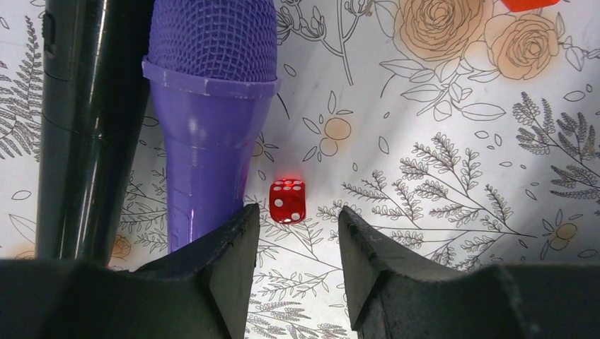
(1) i need the depth for the matt printed table cover near [439, 233]
Solution: It's roughly 168 mm from the lens.
(2) Looking at this photo, what's the depth of the spot at pixel [547, 191]?
Solution: It's about 156 mm away.
(3) Is the small red die near [288, 200] out past 85 mm from the camera? Yes or no?
Solution: Yes.
(4) Estimate depth: the spot at pixel [497, 120].
Solution: The spot at pixel [497, 120] sits about 144 mm away.
